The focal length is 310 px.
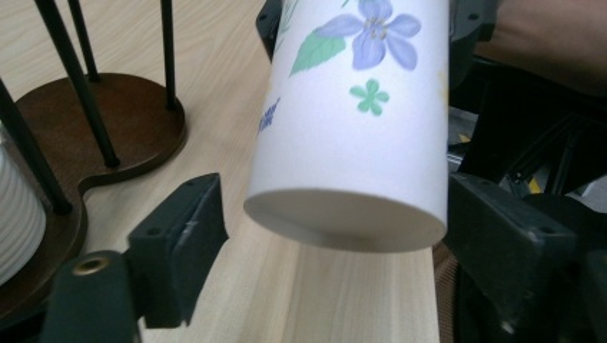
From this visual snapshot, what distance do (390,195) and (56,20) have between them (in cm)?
14.6

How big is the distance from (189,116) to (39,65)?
13.0cm

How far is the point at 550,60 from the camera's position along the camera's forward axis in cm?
27.7

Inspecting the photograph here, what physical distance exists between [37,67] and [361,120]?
0.291m

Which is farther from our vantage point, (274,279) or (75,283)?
(274,279)

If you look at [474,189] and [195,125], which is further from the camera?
[195,125]

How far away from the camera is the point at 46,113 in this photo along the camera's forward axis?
205 mm

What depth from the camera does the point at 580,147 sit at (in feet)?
3.650

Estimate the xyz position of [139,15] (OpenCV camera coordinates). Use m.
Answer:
(-0.180, -0.172, 0.337)

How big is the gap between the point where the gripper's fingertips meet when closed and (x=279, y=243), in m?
0.090

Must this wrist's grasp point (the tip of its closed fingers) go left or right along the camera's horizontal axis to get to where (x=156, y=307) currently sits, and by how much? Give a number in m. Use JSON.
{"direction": "left", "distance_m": 0.042}

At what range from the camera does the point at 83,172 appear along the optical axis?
18.2 cm

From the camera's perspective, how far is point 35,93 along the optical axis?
21.3 centimetres

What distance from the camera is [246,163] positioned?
0.229 metres

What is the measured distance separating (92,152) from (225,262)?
11.0 centimetres

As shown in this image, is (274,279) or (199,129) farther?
(199,129)

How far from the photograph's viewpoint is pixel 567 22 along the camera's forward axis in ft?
0.836

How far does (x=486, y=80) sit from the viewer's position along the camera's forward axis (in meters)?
0.355

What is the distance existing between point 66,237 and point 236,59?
0.750 feet

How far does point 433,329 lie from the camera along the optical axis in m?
0.177

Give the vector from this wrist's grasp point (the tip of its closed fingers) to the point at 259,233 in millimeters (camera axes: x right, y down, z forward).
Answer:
(-37, 31, 80)

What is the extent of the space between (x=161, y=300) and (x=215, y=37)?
33.1 cm

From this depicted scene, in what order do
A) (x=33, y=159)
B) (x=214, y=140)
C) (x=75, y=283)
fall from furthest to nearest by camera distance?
(x=214, y=140), (x=33, y=159), (x=75, y=283)

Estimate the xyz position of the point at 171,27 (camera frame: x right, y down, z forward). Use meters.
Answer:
(-0.082, -0.089, 0.192)

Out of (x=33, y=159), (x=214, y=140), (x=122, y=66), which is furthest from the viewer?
(x=122, y=66)

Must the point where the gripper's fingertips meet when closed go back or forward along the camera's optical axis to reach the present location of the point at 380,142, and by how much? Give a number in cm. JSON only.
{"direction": "back", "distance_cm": 3.5}

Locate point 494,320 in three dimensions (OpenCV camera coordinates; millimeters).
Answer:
(150, 117, 242)
